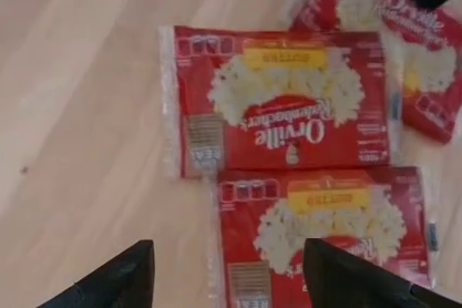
(1) Planning a pinch grasp on the popcorn bag located at (283, 99): how wide is it?
Solution: 9.9 centimetres.
(2) What's the overall length of the popcorn bag located at (283, 99)?
Solution: 18.3 centimetres.
(3) Can you estimate how far the red bag located at (448, 49) is from the popcorn bag located at (283, 99)?
Solution: 15.6 centimetres.
(4) Give me the depth of the popcorn bag located at (283, 99).
Solution: 25.9 centimetres.
